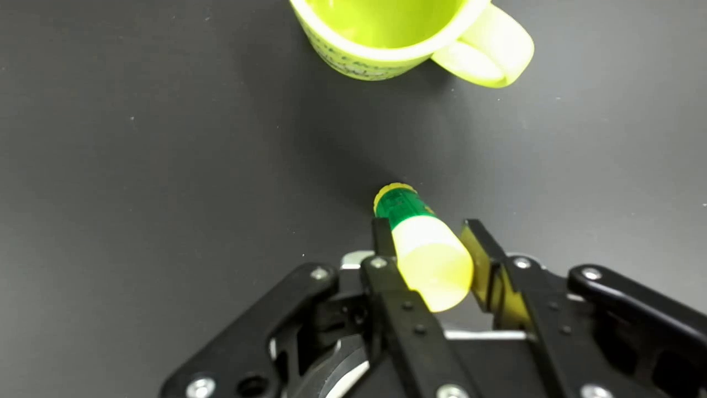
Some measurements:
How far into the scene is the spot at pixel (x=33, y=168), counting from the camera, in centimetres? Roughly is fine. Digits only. 26
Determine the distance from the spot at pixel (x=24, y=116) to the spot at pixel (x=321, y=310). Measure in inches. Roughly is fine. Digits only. 10
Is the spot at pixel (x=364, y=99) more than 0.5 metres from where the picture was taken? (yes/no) No.
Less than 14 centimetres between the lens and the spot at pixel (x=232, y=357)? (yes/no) Yes.
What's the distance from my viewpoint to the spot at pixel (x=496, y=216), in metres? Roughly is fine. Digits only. 0.27
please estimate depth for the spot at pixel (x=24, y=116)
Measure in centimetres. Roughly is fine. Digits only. 25
